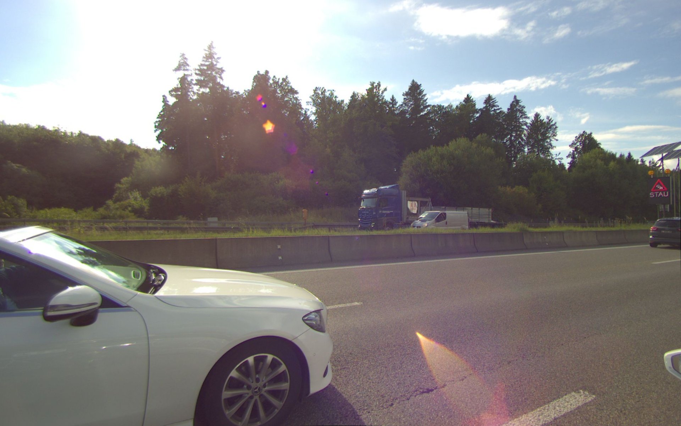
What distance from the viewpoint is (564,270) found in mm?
9413

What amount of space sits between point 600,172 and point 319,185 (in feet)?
180

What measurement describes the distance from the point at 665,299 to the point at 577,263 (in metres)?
4.78

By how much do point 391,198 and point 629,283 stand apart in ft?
66.4

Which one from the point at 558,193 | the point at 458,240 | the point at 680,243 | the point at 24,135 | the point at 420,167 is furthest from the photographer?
the point at 24,135

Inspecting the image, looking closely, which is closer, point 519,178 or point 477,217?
point 477,217

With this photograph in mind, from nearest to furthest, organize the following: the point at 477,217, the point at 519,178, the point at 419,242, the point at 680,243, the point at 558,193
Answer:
the point at 419,242, the point at 680,243, the point at 477,217, the point at 558,193, the point at 519,178

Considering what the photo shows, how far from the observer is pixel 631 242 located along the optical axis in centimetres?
1956

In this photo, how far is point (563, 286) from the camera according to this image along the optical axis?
24.2ft

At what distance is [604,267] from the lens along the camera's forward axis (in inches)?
404

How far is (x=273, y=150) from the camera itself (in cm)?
7893

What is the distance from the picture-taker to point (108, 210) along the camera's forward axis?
125ft

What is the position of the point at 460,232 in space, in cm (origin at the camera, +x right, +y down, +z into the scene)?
(494, 68, 1462)

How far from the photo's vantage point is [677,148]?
96.5ft

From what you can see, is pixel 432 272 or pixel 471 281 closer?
pixel 471 281

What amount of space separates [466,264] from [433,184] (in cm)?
3456

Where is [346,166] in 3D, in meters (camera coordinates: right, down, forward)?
(0.64, -8.63, 64.11)

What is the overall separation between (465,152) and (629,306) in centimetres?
4357

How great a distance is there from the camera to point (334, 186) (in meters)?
48.4

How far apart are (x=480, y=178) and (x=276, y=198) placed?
88.8 ft

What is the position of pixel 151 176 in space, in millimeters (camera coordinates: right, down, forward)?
(-41356, -8130, 75282)

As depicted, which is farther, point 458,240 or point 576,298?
point 458,240

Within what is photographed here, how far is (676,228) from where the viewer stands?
1743cm
